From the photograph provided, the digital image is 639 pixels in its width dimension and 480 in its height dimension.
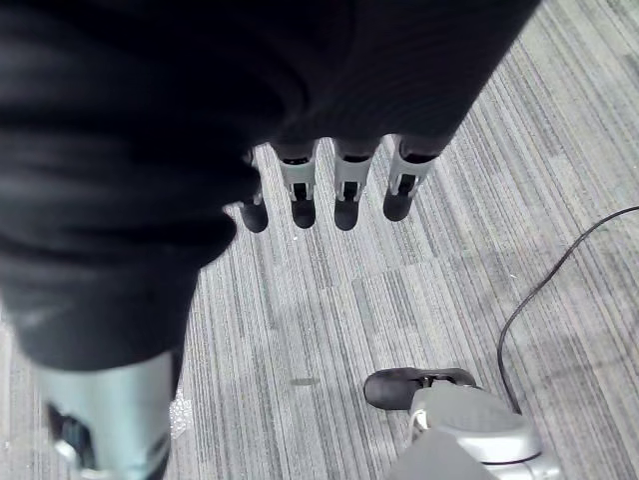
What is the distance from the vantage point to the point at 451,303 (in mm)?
562

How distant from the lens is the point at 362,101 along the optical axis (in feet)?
0.240

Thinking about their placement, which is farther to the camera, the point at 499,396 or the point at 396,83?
the point at 499,396

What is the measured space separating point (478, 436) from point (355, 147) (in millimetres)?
260

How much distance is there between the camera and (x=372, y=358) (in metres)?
0.566

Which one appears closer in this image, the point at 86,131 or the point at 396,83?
the point at 86,131

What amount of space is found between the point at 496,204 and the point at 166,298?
65.0cm

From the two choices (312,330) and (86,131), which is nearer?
(86,131)

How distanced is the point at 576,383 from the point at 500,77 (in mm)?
583

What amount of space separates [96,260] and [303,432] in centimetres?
60.5

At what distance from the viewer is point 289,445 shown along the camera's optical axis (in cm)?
57.6

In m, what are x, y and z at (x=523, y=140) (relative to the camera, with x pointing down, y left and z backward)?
(-0.218, -0.417, -0.599)

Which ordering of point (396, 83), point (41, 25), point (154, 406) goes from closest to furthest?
point (41, 25) → point (396, 83) → point (154, 406)

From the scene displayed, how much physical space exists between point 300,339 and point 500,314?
35.6 cm

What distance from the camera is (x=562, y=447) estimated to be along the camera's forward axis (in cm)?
48.7

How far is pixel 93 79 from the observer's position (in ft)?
0.150

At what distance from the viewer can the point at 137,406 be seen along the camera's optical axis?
12.0 cm

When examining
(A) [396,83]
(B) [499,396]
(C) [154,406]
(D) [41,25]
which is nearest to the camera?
(D) [41,25]

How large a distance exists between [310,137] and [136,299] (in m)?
0.060

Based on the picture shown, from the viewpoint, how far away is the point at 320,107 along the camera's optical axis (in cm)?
7.3

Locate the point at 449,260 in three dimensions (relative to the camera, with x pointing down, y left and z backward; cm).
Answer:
(1.0, -26.7, -57.8)

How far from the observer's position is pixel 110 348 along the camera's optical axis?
0.106 metres

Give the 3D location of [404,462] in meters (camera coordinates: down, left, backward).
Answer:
(0.161, -0.079, -0.246)
